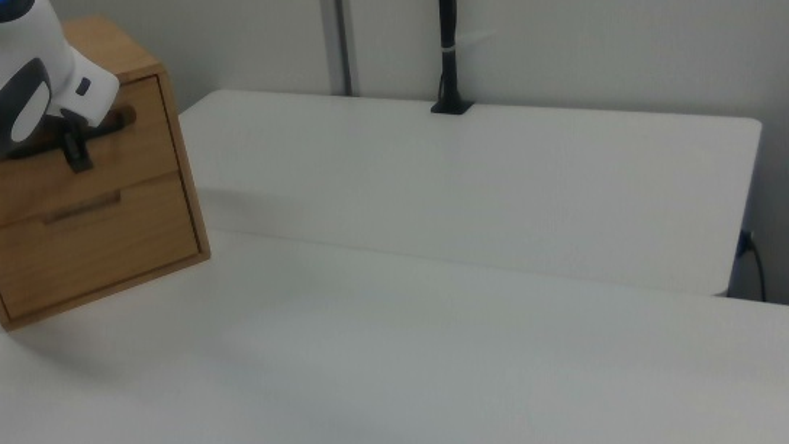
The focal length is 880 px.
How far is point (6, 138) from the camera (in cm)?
91.4
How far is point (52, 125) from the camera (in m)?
1.08
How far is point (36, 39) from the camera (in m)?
0.91
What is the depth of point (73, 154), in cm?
110.9
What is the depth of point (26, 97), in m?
0.91
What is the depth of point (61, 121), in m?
1.07
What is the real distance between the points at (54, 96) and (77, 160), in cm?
12.7
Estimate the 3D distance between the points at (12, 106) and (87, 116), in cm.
12.6
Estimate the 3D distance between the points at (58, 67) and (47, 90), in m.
0.05
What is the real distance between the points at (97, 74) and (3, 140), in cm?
16.1
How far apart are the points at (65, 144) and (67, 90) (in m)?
0.15
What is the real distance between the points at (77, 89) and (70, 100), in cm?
1.6
